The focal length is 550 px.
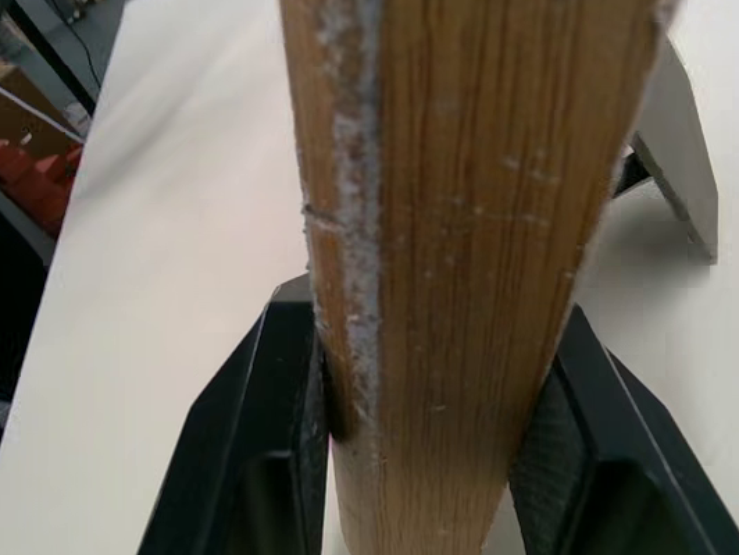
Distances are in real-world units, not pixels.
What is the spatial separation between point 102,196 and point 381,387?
297mm

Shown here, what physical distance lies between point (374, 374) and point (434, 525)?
1.57 inches

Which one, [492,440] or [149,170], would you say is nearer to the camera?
[492,440]

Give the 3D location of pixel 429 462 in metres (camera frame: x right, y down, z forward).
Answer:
(0.008, 0.024, 0.072)

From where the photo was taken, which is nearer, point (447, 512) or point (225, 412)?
point (225, 412)

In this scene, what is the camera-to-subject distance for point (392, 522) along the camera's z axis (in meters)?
0.086

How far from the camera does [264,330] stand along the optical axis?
0.069 meters

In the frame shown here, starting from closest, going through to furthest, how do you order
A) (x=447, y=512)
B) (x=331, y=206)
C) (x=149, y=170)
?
(x=331, y=206), (x=447, y=512), (x=149, y=170)

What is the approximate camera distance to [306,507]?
6.3 cm

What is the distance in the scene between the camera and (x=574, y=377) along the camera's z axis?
0.064 metres

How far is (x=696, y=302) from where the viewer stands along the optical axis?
0.130 meters

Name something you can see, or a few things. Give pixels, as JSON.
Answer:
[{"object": "grey fold-out stand", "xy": [675, 141]}]

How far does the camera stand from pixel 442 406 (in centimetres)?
6.4

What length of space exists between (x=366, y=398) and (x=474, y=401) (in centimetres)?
1.2

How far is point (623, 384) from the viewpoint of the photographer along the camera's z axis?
0.211ft

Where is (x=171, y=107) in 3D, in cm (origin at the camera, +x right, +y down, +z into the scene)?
(-12.7, -10.9, 34.8)

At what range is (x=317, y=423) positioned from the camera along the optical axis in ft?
0.218
